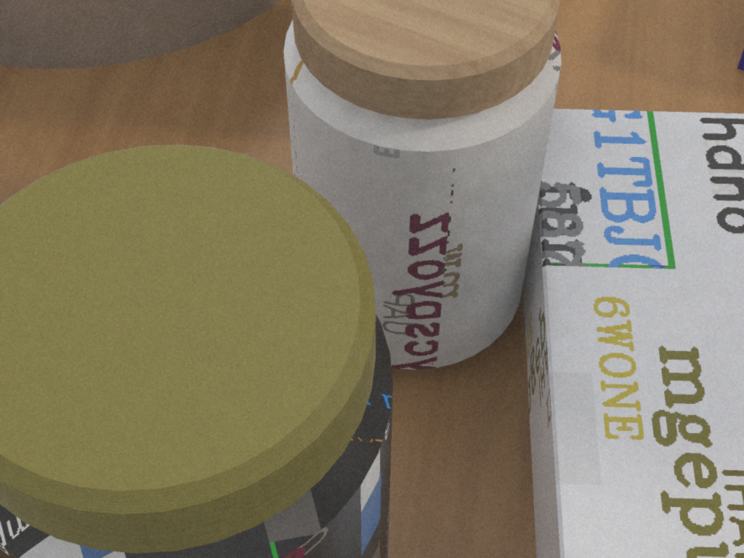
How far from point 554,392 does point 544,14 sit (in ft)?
0.281

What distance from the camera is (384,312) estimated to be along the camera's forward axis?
11.83 inches

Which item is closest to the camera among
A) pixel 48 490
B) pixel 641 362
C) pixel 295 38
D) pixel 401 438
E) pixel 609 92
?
pixel 48 490

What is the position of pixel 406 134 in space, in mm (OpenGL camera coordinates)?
(7, 30, -251)

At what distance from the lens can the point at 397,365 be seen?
31.9cm

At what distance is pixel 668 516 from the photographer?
25.8cm

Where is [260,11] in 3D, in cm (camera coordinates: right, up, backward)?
(-3.8, 9.1, -41.1)

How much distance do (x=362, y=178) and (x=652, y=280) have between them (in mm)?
81

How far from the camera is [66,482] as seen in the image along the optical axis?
0.140 m

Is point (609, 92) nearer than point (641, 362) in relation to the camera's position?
No

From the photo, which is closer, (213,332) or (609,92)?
(213,332)

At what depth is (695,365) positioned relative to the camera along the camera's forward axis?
0.281 m

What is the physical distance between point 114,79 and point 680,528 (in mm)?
234

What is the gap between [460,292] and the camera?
0.295 metres

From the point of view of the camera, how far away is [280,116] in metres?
0.383

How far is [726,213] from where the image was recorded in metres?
0.309

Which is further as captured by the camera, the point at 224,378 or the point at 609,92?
the point at 609,92

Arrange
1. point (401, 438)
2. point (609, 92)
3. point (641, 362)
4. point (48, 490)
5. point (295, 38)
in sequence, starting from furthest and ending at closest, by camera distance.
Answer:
point (609, 92), point (401, 438), point (641, 362), point (295, 38), point (48, 490)

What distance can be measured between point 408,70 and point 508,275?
82mm

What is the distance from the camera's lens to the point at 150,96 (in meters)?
0.388

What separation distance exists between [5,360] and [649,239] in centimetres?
19.3

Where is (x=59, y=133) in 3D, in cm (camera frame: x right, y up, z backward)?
(-9.8, 4.6, -37.9)

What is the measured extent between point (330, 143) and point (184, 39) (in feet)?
0.511
